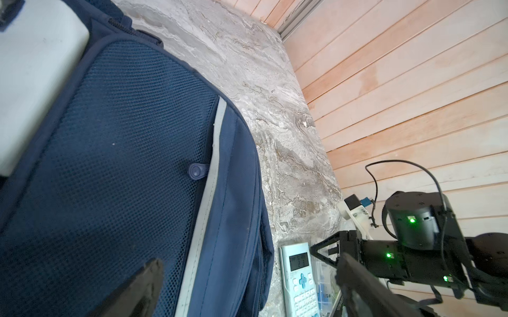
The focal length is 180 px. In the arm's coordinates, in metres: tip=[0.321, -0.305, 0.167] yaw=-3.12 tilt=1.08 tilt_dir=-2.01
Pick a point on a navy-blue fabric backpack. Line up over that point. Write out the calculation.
Navy-blue fabric backpack: at (133, 184)
Where the gripper would land: (193, 262)
Gap right in the image ≈ -0.054 m
Gap up in the image ≈ 0.045 m
Image right, in the arm's axes = (cos(yaw), sin(yaw)) = (cos(-3.12), sin(-3.12)) = (-1.000, -0.022)
Image up, in the arm's axes = (-sin(yaw), cos(yaw)) = (0.022, -1.000)
Move = gap right × image right + gap up × image up = -0.054 × (-1.000, -0.022) + 0.045 × (0.022, -1.000) = (0.055, -0.044) m
Target = tip + move = (0.321, -0.305) + (0.055, -0.044) = (0.376, -0.349) m
Distance to move = √(0.055² + (-0.044)²) = 0.070 m
Lined up to begin with (within 0.02 m)? 0.070 ≥ 0.02, so no
